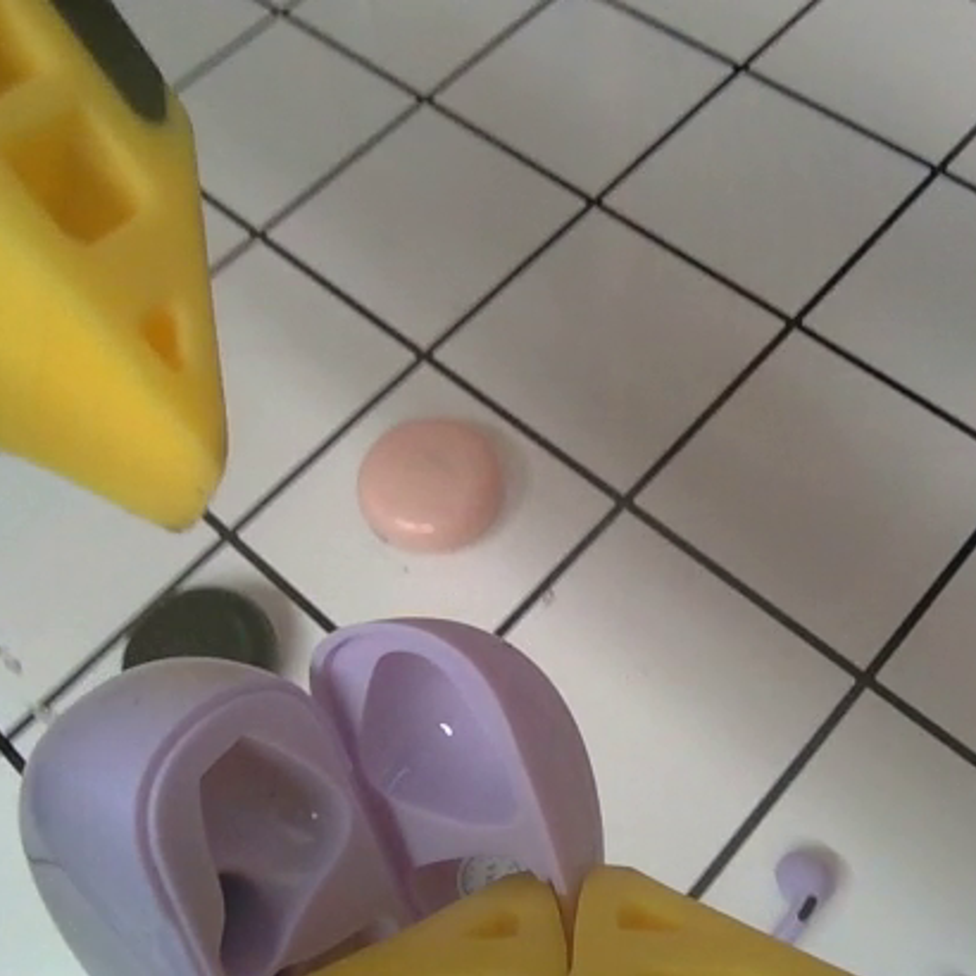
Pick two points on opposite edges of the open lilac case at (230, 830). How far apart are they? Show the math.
True size ≈ 5.1 cm
Endpoints: (47, 906), (558, 697)
Size in pixels = sqrt((558 - 47)^2 + (906 - 697)^2) = 552 px
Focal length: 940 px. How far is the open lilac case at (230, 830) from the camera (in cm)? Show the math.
Depth = focal length * true size / size in pixels = 940 * 5.1 / 552 = 8.7 cm
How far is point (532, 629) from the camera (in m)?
0.313
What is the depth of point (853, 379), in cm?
34.4
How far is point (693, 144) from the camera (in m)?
0.396
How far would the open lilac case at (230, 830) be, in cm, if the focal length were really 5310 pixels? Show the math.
Depth = focal length * true size / size in pixels = 5310 * 5.1 / 552 = 49.1 cm
